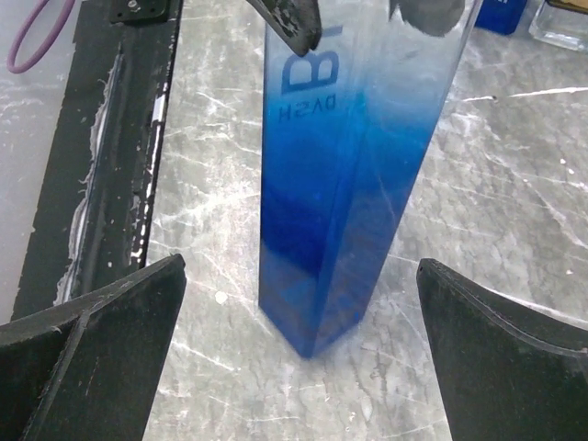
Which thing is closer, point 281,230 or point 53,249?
point 281,230

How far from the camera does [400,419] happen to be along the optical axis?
0.916ft

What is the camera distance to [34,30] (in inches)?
19.33

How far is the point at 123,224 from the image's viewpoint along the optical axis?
377 millimetres

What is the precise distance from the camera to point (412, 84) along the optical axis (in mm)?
143

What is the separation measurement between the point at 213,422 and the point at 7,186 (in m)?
0.32

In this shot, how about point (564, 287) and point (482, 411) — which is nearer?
point (482, 411)

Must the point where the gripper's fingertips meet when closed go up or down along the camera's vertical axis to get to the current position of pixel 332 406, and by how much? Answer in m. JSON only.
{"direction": "down", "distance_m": 0.119}

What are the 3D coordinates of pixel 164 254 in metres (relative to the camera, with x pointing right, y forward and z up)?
(-0.114, 0.360, -0.030)

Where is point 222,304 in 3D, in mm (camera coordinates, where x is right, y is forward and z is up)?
(-58, 333, -69)

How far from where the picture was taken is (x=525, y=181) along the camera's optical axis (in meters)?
0.32

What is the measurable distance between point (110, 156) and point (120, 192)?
44 millimetres

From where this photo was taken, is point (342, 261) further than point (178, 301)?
Yes

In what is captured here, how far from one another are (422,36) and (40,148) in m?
0.42

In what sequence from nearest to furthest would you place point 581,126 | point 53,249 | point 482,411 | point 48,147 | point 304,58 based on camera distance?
point 482,411 → point 304,58 → point 581,126 → point 53,249 → point 48,147

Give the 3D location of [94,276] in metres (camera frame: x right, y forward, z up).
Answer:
(-0.178, 0.365, -0.050)

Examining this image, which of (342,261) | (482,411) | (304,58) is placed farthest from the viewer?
(342,261)

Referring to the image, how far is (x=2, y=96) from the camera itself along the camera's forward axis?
1.519 ft

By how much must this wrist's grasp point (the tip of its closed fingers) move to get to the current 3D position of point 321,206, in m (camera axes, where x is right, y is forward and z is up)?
(0.010, 0.028, 0.024)

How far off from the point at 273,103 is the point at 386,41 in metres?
0.05

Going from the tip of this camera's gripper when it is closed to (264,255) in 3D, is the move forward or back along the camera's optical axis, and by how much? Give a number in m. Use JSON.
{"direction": "forward", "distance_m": 0.088}

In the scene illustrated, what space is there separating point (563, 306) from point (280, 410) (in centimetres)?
22.3

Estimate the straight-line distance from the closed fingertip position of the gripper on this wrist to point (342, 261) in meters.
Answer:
0.05

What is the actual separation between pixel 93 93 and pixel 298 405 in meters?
0.38

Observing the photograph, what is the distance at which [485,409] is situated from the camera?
3.48 inches

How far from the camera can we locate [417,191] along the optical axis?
334mm

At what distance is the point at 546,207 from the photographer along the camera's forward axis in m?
0.31
